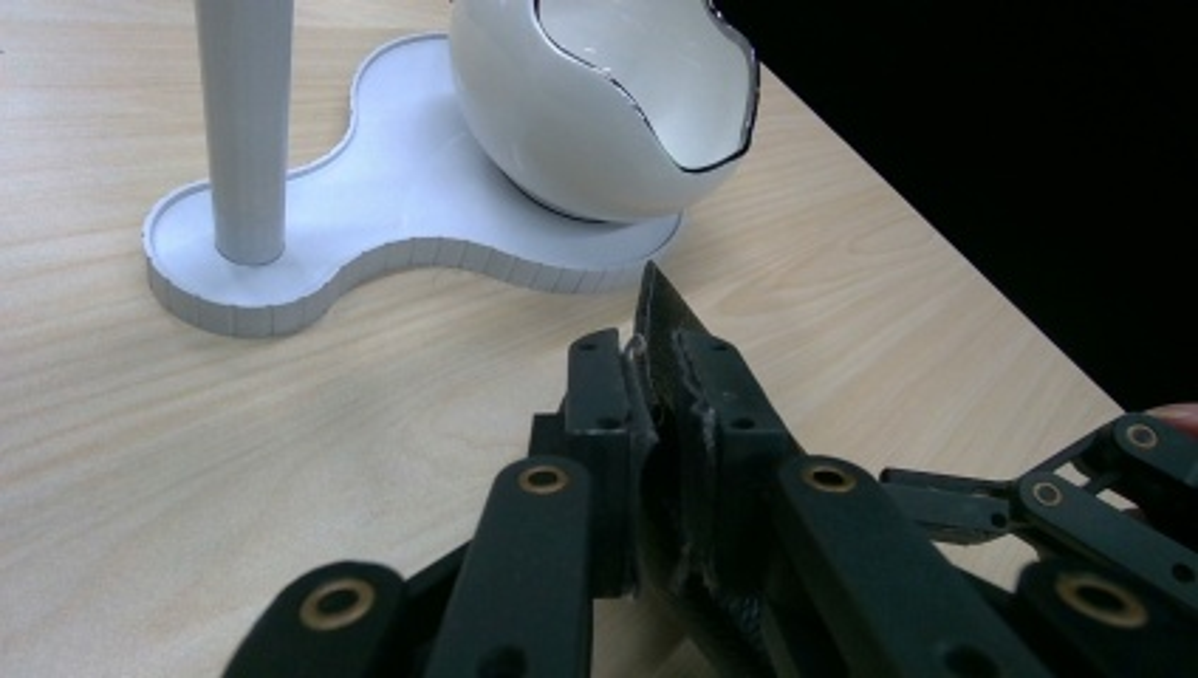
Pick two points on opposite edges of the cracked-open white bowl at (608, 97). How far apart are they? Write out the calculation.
Real span ≈ 12.7 cm
Edge pixels: (464, 111), (755, 111)
Apparent span = 755 − 464 = 291 px
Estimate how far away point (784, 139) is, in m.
0.457
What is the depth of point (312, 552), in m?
0.166
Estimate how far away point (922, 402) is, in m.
0.331
